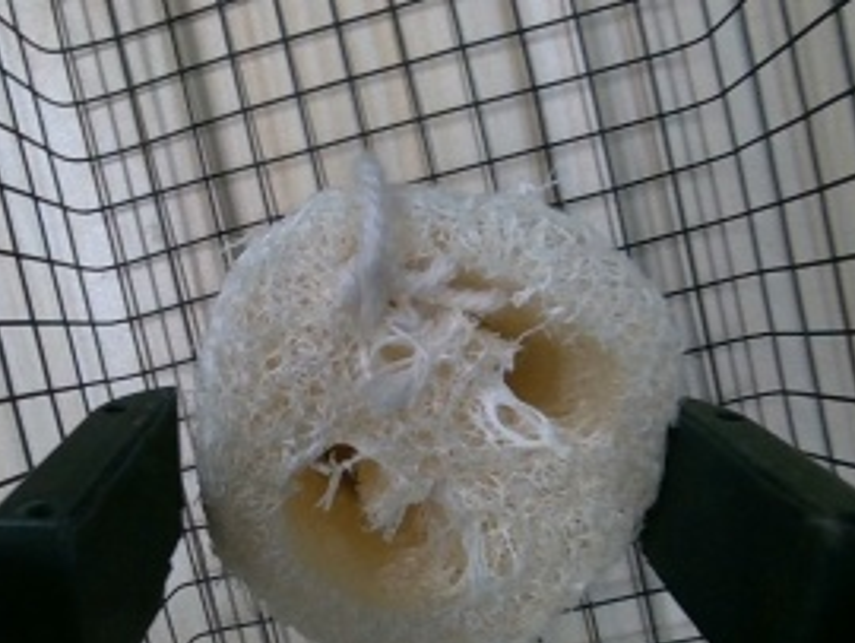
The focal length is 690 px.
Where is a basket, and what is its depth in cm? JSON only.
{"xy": [49, 150], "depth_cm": 16.3}
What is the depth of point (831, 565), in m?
0.061
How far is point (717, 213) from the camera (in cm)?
15.3
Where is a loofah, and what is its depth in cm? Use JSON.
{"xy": [438, 365], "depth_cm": 6.8}
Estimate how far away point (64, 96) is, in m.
0.165
